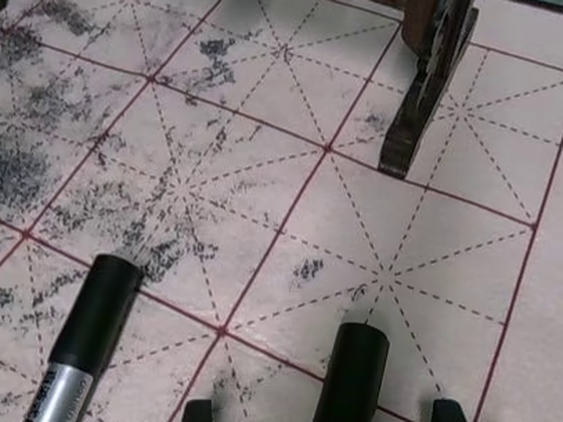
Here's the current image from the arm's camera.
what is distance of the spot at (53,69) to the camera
That's 29.5 cm.
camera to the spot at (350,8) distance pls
Roughly 31.3 cm from the viewpoint.
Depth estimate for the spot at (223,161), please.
Somewhere near 25.6 cm.
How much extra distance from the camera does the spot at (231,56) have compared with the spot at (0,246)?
5.7 cm behind.
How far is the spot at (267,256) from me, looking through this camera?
The spot at (267,256) sits about 22.9 cm away.
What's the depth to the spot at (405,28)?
The depth is 23.9 cm.
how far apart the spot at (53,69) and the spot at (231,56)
Just about 9.5 cm.
